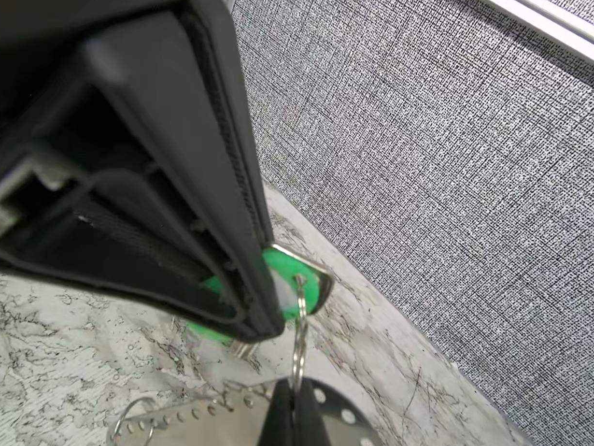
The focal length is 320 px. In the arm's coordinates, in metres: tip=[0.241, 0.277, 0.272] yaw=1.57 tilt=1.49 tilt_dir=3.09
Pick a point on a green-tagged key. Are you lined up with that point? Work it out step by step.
Green-tagged key: pixel (298, 281)
Spot straight below the gripper: below the image
Gap right in the image: about -0.012 m
Gap up in the image: about 0.013 m
Image right, in the arm's axes = (cos(yaw), sin(yaw)) = (cos(1.57), sin(1.57)) = (0.001, 1.000)
Image up, in the arm's axes = (-sin(yaw), cos(yaw)) = (-1.000, 0.001)
Move = gap right * image right + gap up * image up = -0.012 * (0.001, 1.000) + 0.013 * (-1.000, 0.001) = (-0.013, -0.012) m
New position = tip + move = (0.241, 0.277) + (-0.013, -0.012) = (0.228, 0.265) m
Distance to move = sqrt((-0.013)^2 + (-0.012)^2) = 0.018 m
Lined up (within 0.02 m)? 0.018 < 0.02, so yes
